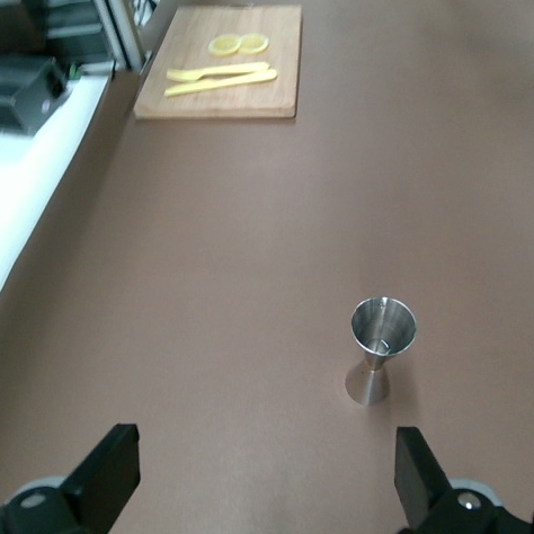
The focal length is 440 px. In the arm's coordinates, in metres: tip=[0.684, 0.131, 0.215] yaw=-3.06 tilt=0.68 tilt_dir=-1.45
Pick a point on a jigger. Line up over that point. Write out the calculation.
Jigger: at (381, 322)
Going straight down, the gripper lands at: (296, 502)
Offset right in the picture ~ 0.074 m
Offset up in the picture ~ 0.121 m
Picture right, in the arm's axes = (cos(yaw), sin(yaw)) = (cos(-3.06), sin(-3.06)) = (-0.997, -0.082)
Picture up, in the arm's axes = (-sin(yaw), cos(yaw)) = (0.082, -0.997)
Move = offset right * picture right + offset up * picture up = 0.074 * (-0.997, -0.082) + 0.121 * (0.082, -0.997) = (-0.064, -0.127) m
Goal = tip + move = (0.684, 0.131) + (-0.064, -0.127) = (0.620, 0.004) m
Distance to move = sqrt((-0.064)**2 + (-0.127)**2) = 0.142 m
Already lined up (within 0.02 m)? 0.142 >= 0.02, so no
